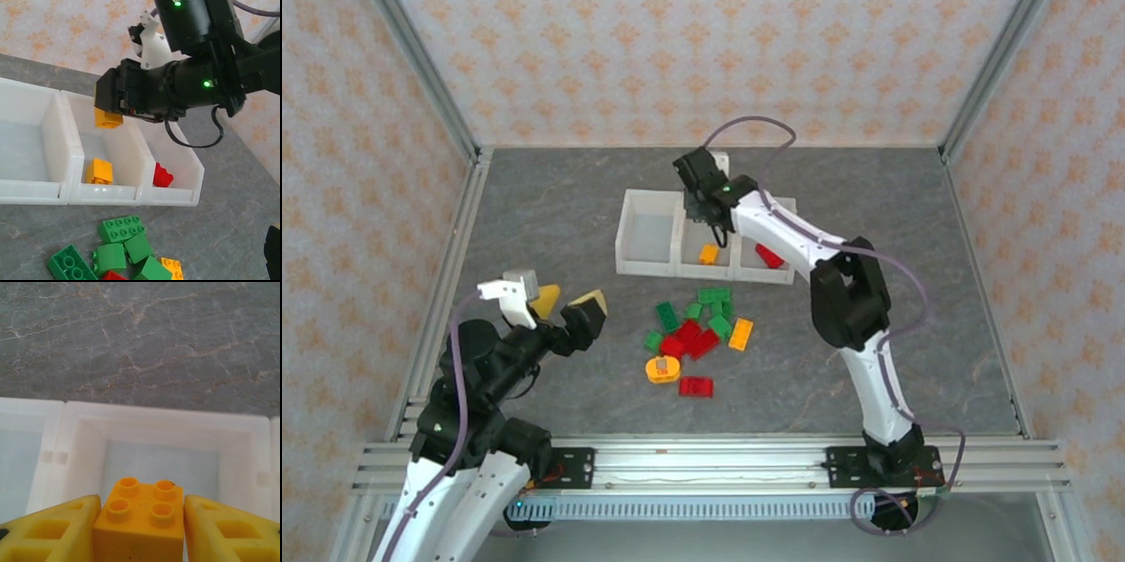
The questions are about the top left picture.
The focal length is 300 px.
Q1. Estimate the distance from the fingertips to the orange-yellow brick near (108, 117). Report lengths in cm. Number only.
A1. 32.8

